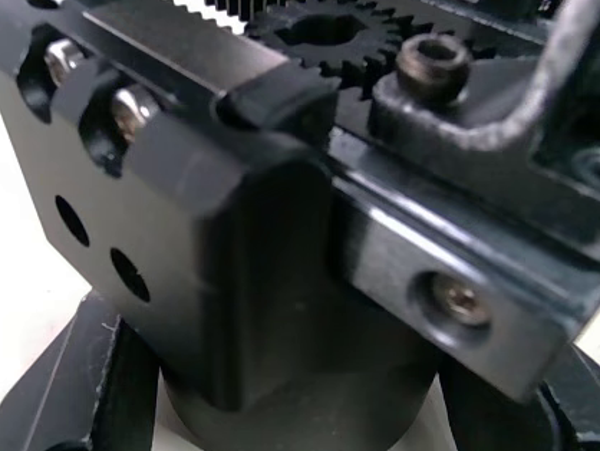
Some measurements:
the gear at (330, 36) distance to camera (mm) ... 64
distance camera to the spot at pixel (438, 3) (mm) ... 66
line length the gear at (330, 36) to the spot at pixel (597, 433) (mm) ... 50
